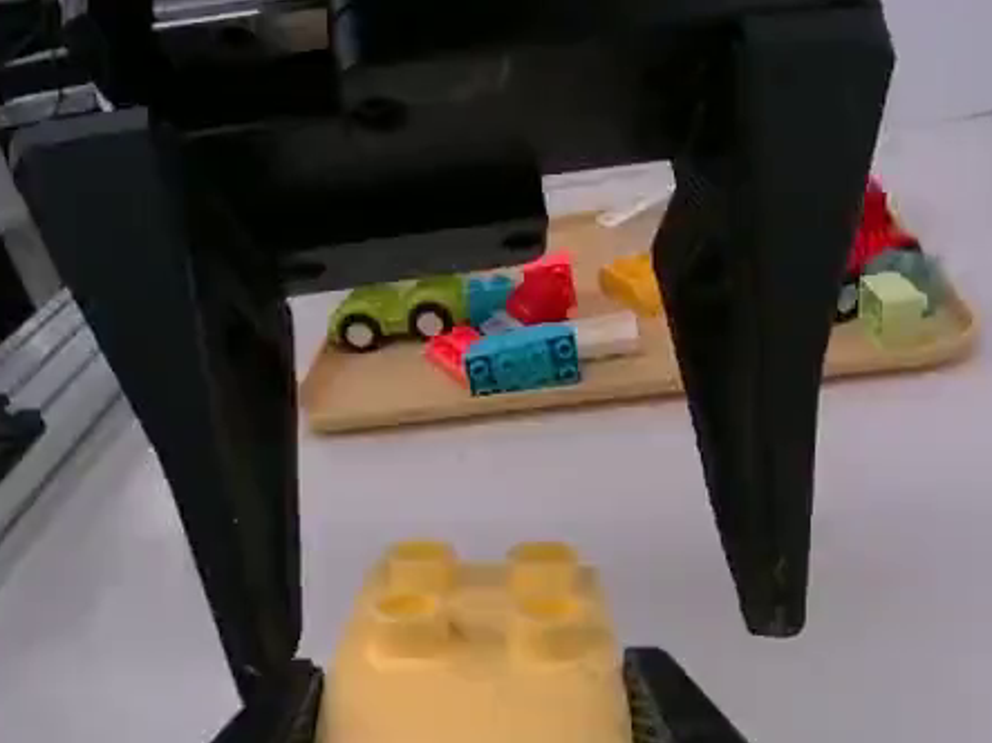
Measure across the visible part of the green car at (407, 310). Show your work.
Actual size ≈ 9.0 cm
Edges: (330, 326), (464, 299)
Size in the image = √((464 - 330)² + (326 - 299)²) = 137 px
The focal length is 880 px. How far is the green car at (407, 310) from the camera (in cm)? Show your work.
Depth = focal length × actual size / size in the image = 880 × 9.0 / 137 = 57.8 cm
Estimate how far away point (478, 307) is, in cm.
56.6
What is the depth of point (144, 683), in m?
0.363
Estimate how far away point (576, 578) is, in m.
0.108
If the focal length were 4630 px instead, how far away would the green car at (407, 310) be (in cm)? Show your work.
Depth = focal length × actual size / size in the image = 4630 × 9.0 / 137 = 304.2 cm
